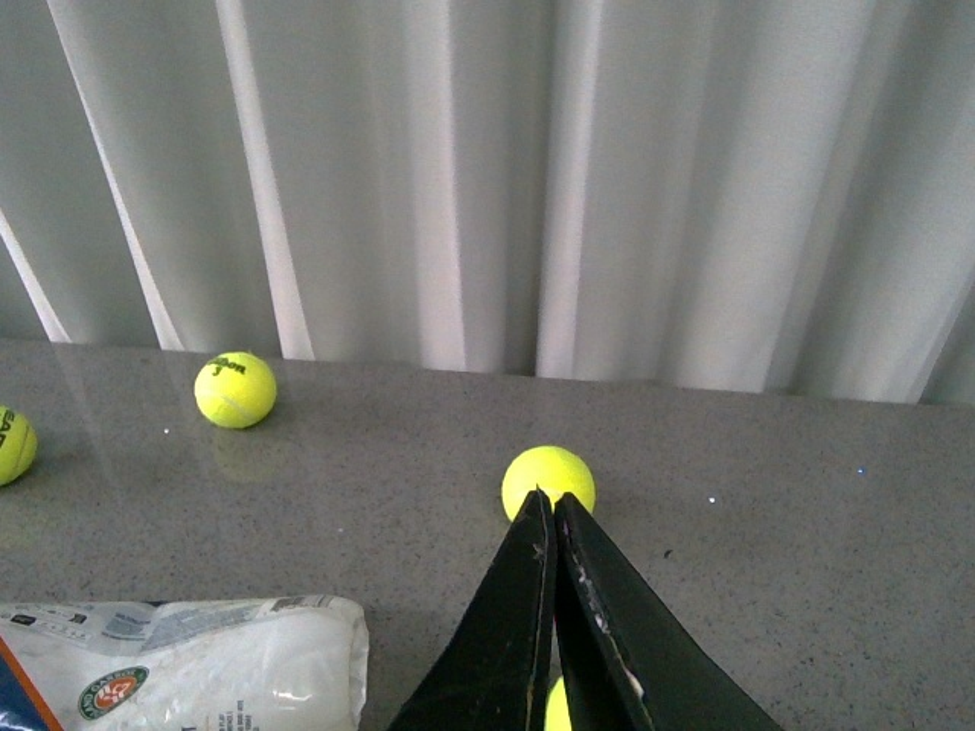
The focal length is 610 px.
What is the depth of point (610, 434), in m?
0.559
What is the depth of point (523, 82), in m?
0.514
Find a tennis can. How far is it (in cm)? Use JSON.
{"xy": [215, 655], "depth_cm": 29.8}
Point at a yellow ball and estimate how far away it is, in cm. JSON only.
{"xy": [549, 472], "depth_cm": 41.8}
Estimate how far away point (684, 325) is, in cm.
62.2
